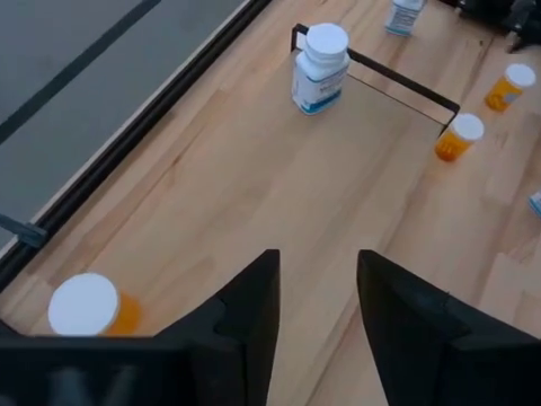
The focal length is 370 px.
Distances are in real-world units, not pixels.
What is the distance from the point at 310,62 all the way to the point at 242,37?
34.6 centimetres

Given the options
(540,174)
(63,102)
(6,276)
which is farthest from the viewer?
(63,102)

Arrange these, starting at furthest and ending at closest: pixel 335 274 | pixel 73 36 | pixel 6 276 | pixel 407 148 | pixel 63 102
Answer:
1. pixel 73 36
2. pixel 63 102
3. pixel 6 276
4. pixel 407 148
5. pixel 335 274

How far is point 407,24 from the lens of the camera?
0.634m

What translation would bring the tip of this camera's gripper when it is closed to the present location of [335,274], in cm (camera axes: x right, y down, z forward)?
(4.3, 4.5, 22.0)

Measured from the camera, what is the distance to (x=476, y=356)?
0.050 m

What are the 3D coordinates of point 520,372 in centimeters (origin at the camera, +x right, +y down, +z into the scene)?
(3.0, 2.0, 4.1)

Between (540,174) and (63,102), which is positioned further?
(63,102)

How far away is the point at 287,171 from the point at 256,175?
32 mm

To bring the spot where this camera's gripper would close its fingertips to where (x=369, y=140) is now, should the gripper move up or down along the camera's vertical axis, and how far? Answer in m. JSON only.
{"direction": "up", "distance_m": 0.087}

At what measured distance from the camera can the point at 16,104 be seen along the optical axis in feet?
5.180

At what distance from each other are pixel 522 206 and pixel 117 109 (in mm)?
1516

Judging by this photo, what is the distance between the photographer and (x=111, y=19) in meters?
1.774

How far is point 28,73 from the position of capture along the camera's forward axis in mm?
1643

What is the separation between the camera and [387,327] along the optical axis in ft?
0.266

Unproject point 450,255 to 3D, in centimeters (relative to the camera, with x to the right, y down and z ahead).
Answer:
(24.9, 7.2, 49.0)

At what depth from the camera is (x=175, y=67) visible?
5.462ft

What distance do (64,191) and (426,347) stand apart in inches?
21.12

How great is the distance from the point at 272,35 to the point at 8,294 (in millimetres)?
553

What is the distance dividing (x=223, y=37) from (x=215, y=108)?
139 mm

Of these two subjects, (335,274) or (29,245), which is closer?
(335,274)

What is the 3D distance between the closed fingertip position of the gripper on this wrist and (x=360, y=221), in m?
0.251

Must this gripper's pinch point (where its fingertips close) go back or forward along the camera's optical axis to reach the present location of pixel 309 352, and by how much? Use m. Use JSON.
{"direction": "forward", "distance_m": 0.195}

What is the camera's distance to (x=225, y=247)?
338 millimetres

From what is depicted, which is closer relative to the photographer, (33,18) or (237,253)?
(237,253)

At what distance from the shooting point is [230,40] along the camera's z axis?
62.9 centimetres

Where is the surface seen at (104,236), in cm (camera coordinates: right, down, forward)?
(-22.0, 4.4, 49.4)
